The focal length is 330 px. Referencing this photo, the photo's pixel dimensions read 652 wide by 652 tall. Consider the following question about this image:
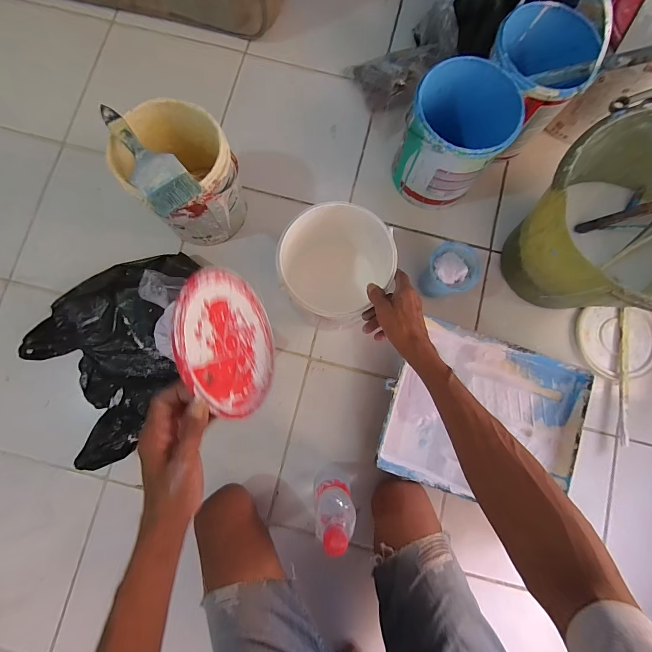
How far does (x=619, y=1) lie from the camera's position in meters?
0.578

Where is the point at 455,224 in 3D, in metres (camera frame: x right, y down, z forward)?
(0.293, -0.230, 0.742)

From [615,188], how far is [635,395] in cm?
42.6

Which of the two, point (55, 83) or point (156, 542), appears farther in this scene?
point (55, 83)

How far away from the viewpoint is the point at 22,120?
2.556 ft

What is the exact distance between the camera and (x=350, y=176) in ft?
2.394

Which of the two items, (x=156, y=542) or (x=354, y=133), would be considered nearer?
(x=156, y=542)

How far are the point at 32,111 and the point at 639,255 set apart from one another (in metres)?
1.373

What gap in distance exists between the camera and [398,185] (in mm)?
699

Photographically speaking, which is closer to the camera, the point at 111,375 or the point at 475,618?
the point at 475,618

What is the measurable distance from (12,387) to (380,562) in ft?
2.515

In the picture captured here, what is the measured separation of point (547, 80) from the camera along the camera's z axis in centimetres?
59.4

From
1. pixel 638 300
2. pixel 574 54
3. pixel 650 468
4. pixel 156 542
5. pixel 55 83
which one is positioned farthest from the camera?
pixel 55 83

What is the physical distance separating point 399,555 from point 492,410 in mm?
307

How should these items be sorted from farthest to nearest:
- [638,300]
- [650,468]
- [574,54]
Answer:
1. [650,468]
2. [574,54]
3. [638,300]

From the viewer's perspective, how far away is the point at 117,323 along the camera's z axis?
661 millimetres

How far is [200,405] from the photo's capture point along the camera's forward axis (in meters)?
0.324

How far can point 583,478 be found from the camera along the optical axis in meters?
0.650

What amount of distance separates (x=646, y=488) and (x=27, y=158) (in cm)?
155.5

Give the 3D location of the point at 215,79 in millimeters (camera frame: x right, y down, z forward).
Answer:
(-363, -812, 1078)

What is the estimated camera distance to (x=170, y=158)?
1.610 feet

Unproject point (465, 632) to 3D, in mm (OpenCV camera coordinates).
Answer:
(182, 401, 427)
